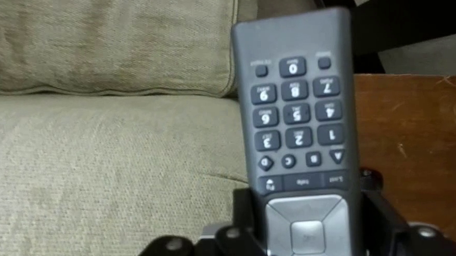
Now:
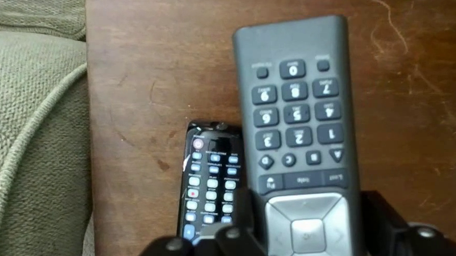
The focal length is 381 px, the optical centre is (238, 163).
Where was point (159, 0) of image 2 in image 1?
hidden
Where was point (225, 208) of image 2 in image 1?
hidden
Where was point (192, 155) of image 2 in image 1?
hidden
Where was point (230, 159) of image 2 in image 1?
hidden
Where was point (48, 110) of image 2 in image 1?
hidden
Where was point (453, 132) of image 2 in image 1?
out of view
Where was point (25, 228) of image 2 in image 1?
hidden
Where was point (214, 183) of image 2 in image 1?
hidden
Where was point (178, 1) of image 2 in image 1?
hidden
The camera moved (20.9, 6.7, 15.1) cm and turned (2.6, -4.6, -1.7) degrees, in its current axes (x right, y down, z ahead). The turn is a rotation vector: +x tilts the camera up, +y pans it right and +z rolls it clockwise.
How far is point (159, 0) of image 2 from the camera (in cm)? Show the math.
In image 1: hidden, so can't triangulate
Depth by eye ≈ 30.8 cm
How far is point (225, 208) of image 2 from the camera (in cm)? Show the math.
In image 1: hidden, so can't triangulate
Depth by eye ≈ 30.2 cm
